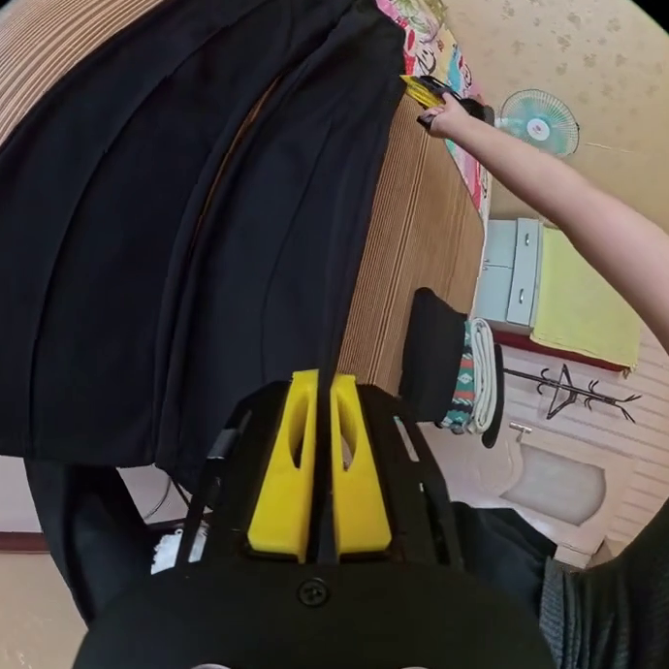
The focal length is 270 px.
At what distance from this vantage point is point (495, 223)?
2.095 metres

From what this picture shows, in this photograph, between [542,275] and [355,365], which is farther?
[542,275]

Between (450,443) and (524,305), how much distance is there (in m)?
1.462

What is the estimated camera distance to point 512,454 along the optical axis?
2.077 metres

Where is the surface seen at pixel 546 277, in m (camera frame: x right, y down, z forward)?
(1.748, -0.535, 1.875)

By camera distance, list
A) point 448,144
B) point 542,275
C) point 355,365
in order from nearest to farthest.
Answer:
1. point 355,365
2. point 448,144
3. point 542,275

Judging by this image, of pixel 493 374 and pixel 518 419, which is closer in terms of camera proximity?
pixel 493 374

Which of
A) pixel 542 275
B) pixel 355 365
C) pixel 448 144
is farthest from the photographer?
pixel 542 275

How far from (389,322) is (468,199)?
745 millimetres

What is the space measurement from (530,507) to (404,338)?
262.3cm

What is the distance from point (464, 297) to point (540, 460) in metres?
2.126

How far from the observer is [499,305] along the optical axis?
6.418 ft

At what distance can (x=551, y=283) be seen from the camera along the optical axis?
72.70 inches

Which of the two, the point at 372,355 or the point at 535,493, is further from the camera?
the point at 535,493

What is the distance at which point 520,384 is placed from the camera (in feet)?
6.961

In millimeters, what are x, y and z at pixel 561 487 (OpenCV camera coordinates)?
(2169, 1314, 1754)

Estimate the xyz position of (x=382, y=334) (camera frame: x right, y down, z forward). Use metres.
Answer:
(0.110, -0.002, 0.621)

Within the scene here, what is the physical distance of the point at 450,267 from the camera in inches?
34.91

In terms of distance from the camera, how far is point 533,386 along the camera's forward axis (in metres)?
2.042

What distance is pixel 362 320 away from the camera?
0.550m

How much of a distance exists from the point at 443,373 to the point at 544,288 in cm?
183.2

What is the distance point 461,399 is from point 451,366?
0.127m

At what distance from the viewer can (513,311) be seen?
188.3 cm
